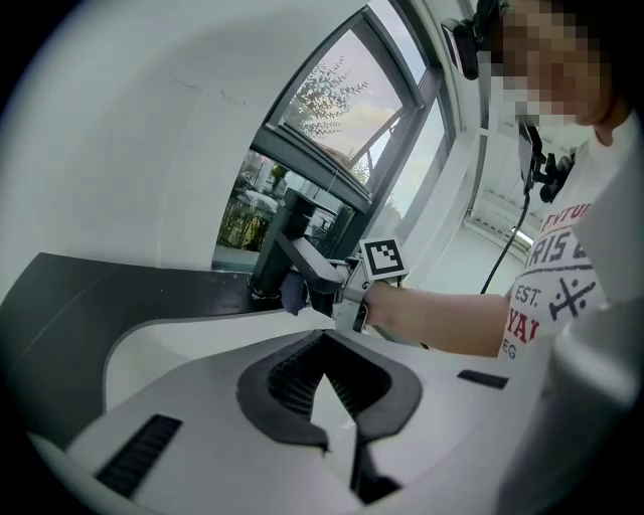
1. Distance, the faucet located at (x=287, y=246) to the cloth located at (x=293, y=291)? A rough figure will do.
around 9cm
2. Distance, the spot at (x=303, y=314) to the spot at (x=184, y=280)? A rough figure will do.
around 22cm
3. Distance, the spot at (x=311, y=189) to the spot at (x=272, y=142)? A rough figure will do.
around 32cm
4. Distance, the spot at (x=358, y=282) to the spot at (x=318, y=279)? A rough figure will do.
around 8cm
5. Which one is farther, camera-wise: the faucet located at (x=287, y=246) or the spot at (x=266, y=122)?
the spot at (x=266, y=122)
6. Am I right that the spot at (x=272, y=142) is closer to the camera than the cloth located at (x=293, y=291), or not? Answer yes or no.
no
